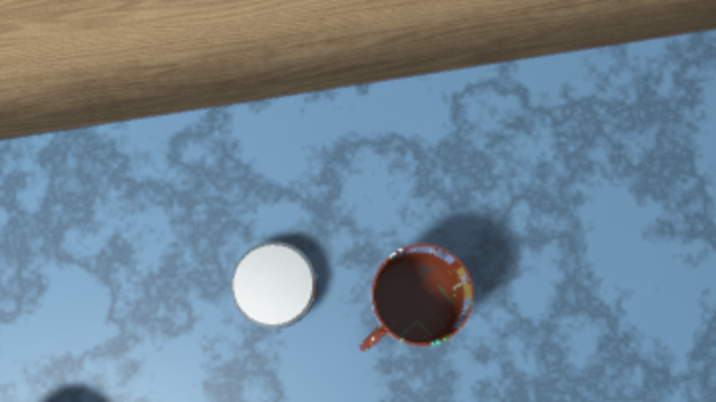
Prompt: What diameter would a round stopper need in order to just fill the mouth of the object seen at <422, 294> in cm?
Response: About 8.6 cm

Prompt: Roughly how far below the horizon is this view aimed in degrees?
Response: About 81 degrees

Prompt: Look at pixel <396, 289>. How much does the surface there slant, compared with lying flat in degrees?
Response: About 0 degrees

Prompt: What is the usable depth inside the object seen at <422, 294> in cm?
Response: About 10.2 cm

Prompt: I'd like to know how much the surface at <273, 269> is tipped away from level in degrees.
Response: About 0 degrees

